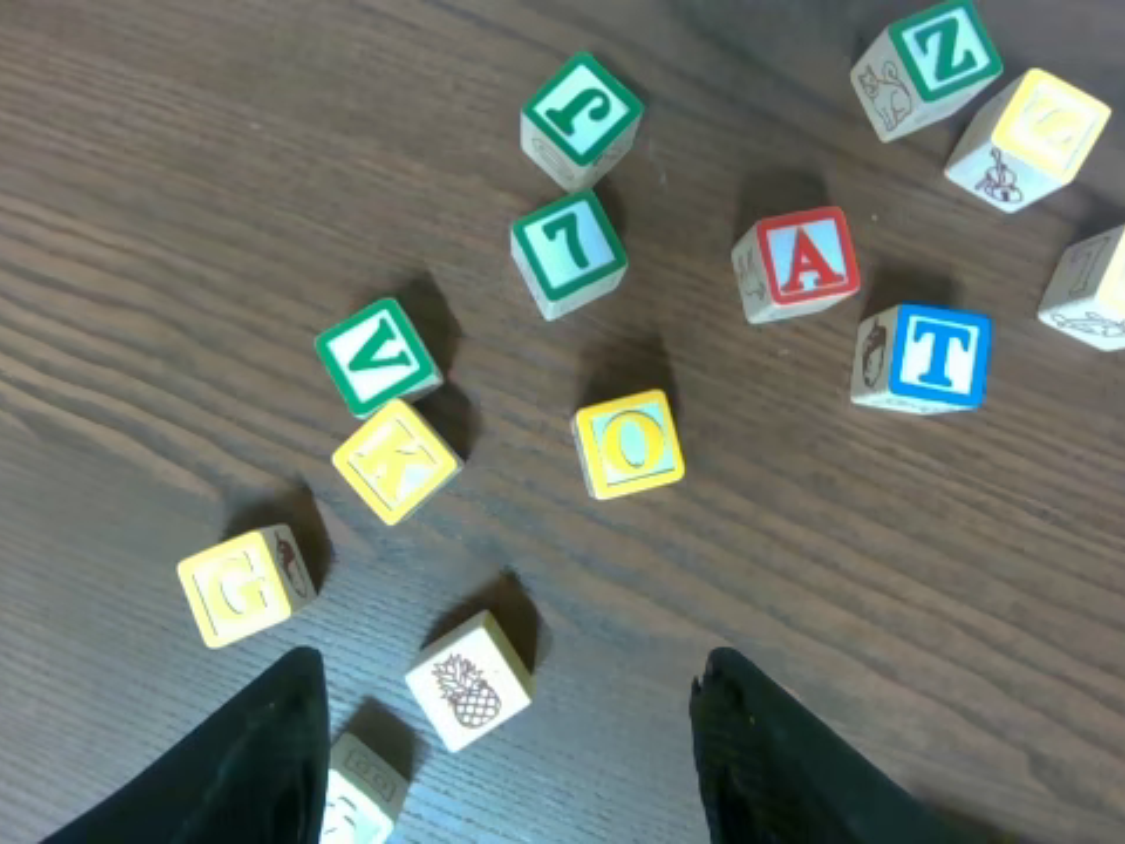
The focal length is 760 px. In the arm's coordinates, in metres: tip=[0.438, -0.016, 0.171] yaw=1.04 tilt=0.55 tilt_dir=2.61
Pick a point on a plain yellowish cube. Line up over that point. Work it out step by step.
Plain yellowish cube: at (247, 582)
Going straight down, the gripper lands at: (502, 563)
Offset right in the image ≈ -0.081 m
Offset up in the image ≈ -0.005 m
Image right, in the arm's axes = (cos(yaw), sin(yaw)) = (cos(1.04), sin(1.04)) = (0.506, 0.862)
Image up, in the arm's axes = (-sin(yaw), cos(yaw)) = (-0.862, 0.506)
Move = offset right × image right + offset up × image up = -0.081 × (0.506, 0.862) + (-0.005) × (-0.862, 0.506) = (-0.037, -0.072) m
New position = tip + move = (0.438, -0.016) + (-0.037, -0.072) = (0.401, -0.088) m
Distance to move = √((-0.037)² + (-0.072)²) = 0.081 m
Already lined up (within 0.02 m)? 0.081 ≥ 0.02, so no
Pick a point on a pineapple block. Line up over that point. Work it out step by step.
Pineapple block: at (469, 683)
Going straight down, the gripper lands at: (502, 563)
Offset right in the image ≈ -0.010 m
Offset up in the image ≈ -0.035 m
Image right, in the arm's axes = (cos(yaw), sin(yaw)) = (cos(1.04), sin(1.04)) = (0.506, 0.862)
Image up, in the arm's axes = (-sin(yaw), cos(yaw)) = (-0.862, 0.506)
Move = offset right × image right + offset up × image up = -0.010 × (0.506, 0.862) + (-0.035) × (-0.862, 0.506) = (0.025, -0.026) m
New position = tip + move = (0.438, -0.016) + (0.025, -0.026) = (0.463, -0.042) m
Distance to move = √(0.025² + (-0.026)²) = 0.036 m
Already lined up (within 0.02 m)? 0.036 ≥ 0.02, so no
